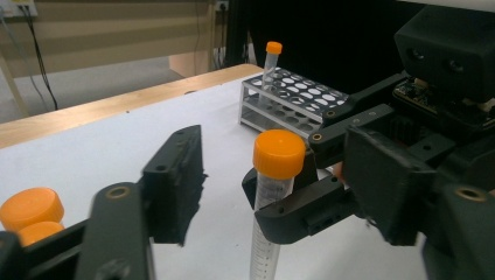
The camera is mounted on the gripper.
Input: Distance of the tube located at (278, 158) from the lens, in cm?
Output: 9.8 centimetres.
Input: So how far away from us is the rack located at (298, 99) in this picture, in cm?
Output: 34.2 centimetres.
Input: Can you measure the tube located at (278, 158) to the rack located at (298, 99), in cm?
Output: 25.7 centimetres.
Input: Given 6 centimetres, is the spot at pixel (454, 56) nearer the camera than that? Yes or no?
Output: No.
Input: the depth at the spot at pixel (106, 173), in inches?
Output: 11.5 inches.
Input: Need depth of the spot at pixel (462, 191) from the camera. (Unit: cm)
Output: 6.1 centimetres.
